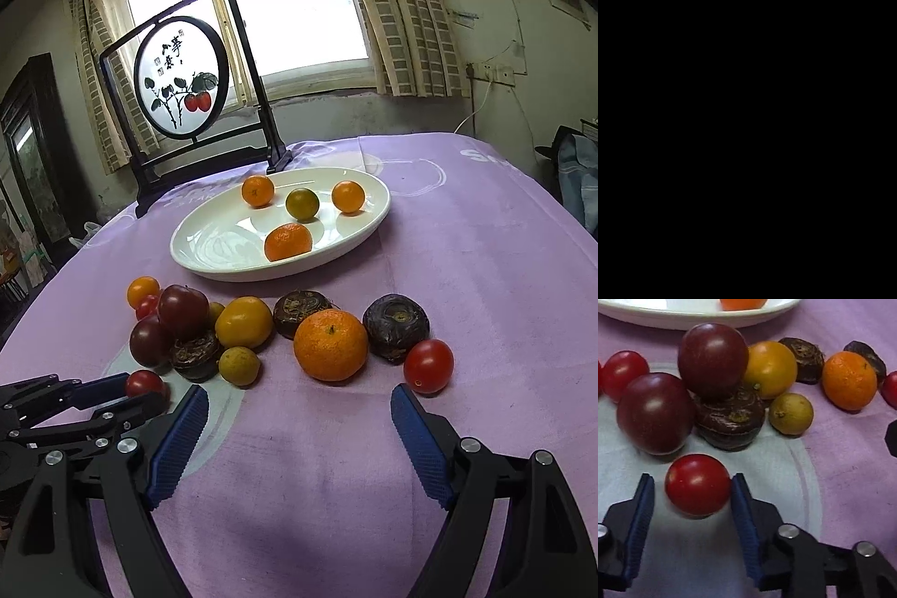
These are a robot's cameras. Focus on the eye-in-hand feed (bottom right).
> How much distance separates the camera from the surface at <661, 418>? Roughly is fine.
around 11 centimeters
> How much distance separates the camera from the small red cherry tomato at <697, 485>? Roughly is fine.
around 11 centimeters
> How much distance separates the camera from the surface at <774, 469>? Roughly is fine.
around 15 centimeters
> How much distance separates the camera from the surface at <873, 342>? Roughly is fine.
around 25 centimeters
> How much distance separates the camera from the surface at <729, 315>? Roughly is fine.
around 16 centimeters
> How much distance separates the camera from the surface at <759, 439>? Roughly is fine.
around 16 centimeters
